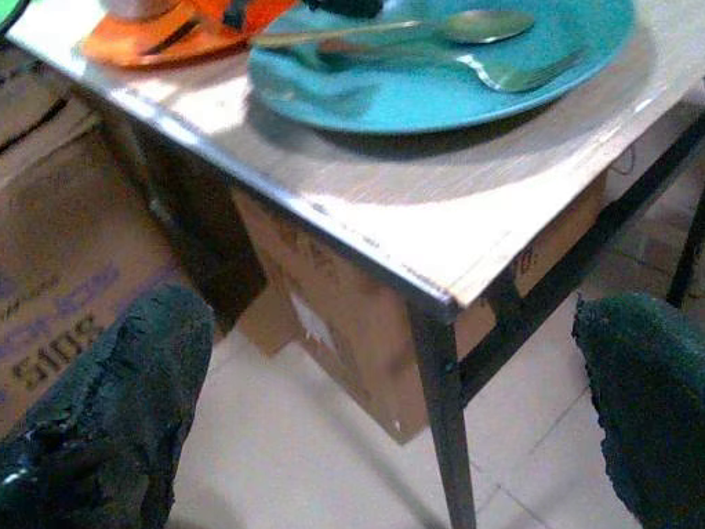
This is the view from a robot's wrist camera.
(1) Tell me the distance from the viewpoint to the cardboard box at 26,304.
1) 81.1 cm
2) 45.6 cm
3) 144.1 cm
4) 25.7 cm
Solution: 1
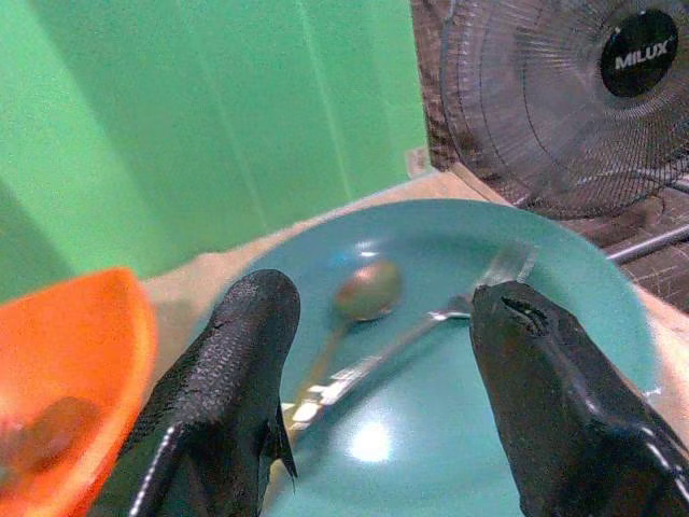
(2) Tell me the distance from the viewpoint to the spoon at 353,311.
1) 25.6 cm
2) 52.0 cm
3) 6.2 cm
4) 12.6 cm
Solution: 1
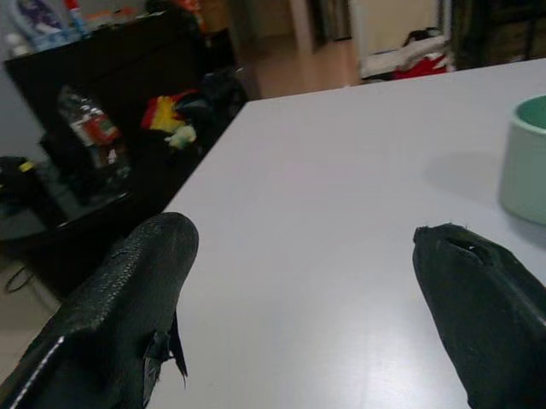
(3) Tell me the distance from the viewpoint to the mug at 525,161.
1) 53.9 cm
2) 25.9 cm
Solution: 2
